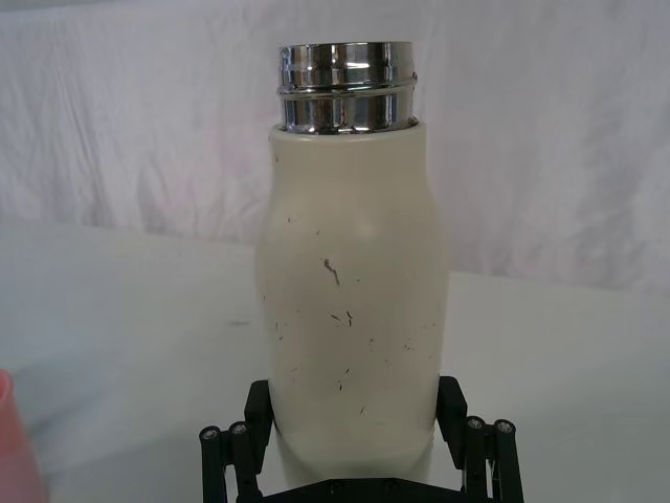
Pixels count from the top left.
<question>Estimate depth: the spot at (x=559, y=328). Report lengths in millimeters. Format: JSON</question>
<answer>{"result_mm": 366}</answer>
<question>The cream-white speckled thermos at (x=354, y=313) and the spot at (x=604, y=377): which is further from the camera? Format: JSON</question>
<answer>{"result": "spot at (x=604, y=377)"}</answer>
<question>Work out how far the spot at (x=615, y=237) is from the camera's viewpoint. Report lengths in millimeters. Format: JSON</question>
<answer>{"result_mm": 460}</answer>
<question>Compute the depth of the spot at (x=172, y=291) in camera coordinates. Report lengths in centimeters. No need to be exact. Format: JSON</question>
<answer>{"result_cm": 46}</answer>
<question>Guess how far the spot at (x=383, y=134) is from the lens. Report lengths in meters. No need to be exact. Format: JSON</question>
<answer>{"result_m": 0.11}</answer>
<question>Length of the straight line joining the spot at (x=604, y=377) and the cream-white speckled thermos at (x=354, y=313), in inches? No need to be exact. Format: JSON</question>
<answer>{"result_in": 11}</answer>
